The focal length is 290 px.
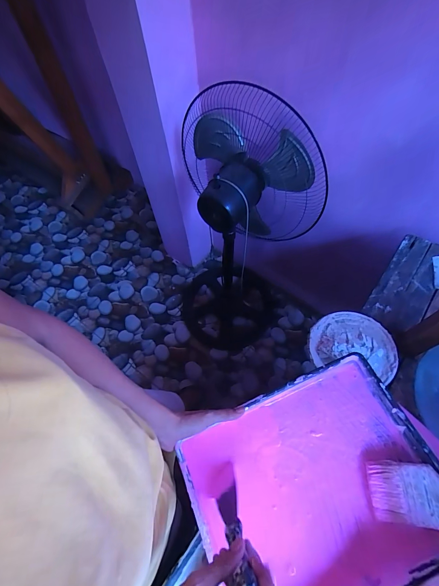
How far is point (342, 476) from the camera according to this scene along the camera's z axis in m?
0.454

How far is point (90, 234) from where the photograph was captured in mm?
1795

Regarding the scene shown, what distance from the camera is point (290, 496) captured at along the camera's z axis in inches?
17.75

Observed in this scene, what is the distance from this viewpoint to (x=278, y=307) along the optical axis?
1469 mm

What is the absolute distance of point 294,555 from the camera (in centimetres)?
41.5

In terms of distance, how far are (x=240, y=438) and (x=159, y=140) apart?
1.188 meters

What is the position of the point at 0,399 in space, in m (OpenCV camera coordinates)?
(-0.129, 0.062, 0.170)

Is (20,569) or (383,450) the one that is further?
(383,450)

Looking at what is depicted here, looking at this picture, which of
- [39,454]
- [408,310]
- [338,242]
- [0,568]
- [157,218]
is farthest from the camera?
[157,218]

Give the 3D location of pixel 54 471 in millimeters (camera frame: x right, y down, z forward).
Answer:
(-110, 119, 194)

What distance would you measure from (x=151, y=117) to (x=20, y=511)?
125.5cm

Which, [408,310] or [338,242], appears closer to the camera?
[408,310]

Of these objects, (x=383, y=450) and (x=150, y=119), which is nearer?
(x=383, y=450)

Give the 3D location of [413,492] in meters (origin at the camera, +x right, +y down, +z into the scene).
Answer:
(0.270, 0.277, 0.407)

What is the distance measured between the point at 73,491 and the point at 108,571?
57 mm

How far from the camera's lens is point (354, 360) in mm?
520

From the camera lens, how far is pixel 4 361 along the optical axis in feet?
0.589

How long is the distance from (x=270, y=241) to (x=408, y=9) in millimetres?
619

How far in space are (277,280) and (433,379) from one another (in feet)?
3.112

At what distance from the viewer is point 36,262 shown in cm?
173.6

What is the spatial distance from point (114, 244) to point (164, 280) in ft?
1.338

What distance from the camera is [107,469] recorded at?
22.8 cm

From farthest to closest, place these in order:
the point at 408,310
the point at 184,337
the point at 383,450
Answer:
the point at 184,337 → the point at 408,310 → the point at 383,450
